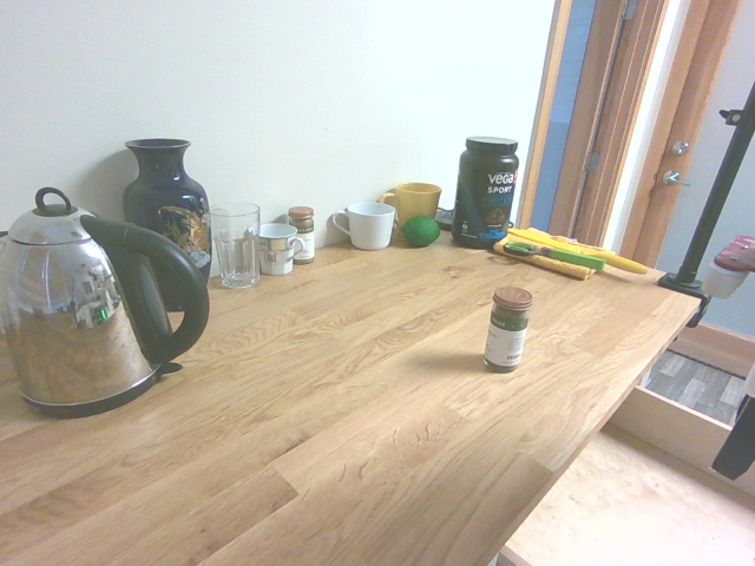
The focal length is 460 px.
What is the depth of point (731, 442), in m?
0.37
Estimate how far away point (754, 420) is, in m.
0.35
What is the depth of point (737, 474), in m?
0.38
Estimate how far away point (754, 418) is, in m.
0.35
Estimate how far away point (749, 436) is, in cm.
35.7
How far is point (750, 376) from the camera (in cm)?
31.0
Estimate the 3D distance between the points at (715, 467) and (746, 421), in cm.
5.9
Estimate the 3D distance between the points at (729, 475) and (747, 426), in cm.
5.7
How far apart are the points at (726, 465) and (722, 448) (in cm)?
1.6
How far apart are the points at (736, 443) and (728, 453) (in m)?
0.01
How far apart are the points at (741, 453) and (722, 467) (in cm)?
2.4
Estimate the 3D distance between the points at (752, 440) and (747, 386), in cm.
7.9
